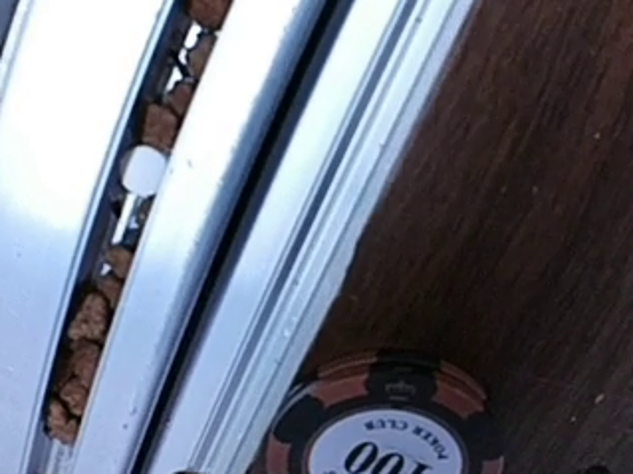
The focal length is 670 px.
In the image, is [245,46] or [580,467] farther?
[580,467]

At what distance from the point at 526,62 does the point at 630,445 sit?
7.4 cm

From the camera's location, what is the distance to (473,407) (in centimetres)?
10.4

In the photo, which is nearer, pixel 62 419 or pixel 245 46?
pixel 245 46

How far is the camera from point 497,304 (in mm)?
104

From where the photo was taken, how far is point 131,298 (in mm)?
109

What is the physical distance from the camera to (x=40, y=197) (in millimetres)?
104

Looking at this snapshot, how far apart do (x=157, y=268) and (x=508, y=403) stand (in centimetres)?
6.3

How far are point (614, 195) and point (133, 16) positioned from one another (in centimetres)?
7.7

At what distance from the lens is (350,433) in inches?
4.21

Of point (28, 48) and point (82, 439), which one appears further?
point (82, 439)

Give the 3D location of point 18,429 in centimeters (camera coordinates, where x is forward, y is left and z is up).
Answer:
(12.2, 5.9, -3.9)

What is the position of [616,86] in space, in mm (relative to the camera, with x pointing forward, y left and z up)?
(91, -44, 22)

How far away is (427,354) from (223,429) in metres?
0.039

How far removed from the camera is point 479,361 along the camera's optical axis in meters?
0.108

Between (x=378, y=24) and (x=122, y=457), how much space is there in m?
0.091

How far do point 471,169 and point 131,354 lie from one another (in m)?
0.064

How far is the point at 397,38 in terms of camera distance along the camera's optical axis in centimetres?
9.1

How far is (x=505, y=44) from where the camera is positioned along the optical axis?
0.090m

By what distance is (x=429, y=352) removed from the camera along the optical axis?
0.108 meters

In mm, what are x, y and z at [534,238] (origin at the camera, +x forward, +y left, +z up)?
(100, -33, -1)
